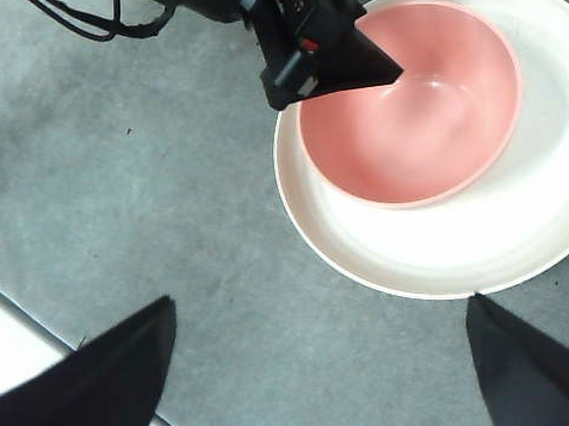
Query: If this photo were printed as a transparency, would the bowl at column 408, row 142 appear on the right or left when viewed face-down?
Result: left
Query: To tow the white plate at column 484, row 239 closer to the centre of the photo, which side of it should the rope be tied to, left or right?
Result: left
